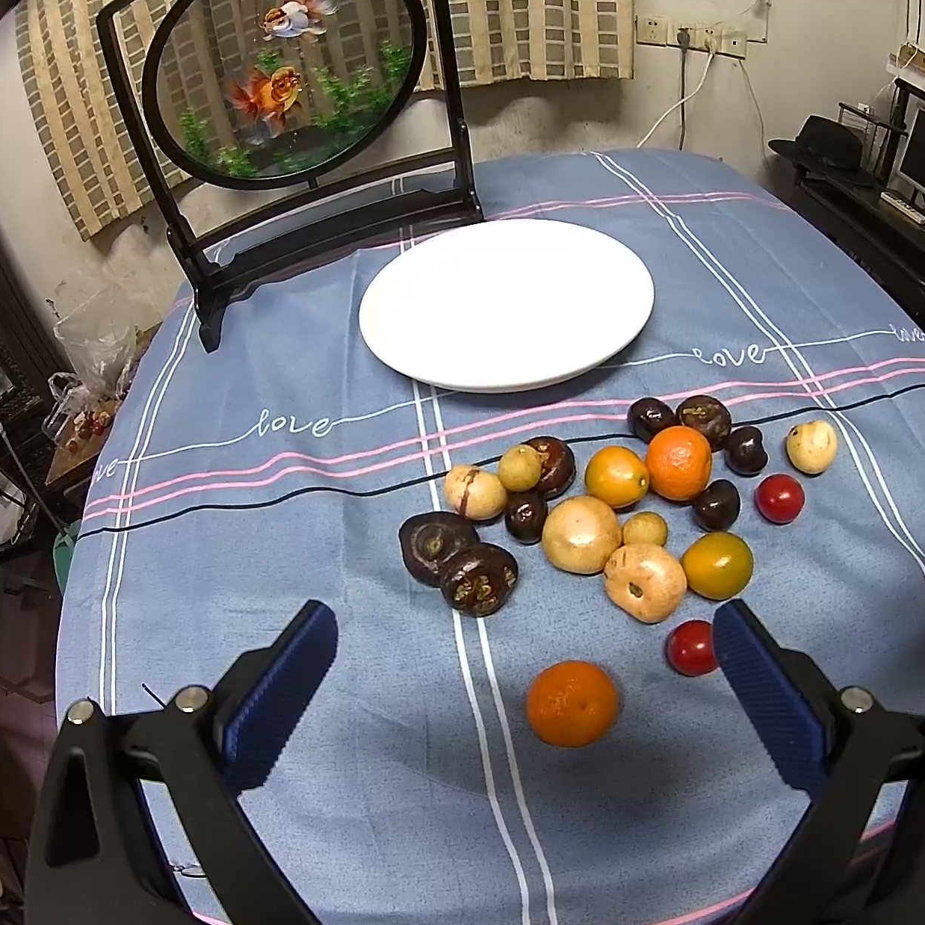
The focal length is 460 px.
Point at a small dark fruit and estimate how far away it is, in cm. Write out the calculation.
Position in the image: (479, 575)
Edge pixels: (462, 612), (495, 545)
Span in the image = sqrt((495 - 462)^2 + (612 - 545)^2) = 75 px
Physical span: about 4.1 cm
Depth = focal length * physical span / span in the image = 460 * 4.1 / 75 = 25.1 cm
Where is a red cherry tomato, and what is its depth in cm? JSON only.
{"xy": [778, 497], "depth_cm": 25.9}
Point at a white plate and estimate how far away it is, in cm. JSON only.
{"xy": [504, 305], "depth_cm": 39.9}
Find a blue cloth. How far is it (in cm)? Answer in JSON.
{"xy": [433, 831], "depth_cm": 18.1}
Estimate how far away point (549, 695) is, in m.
0.201
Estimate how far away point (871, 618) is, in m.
0.220
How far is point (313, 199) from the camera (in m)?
0.409
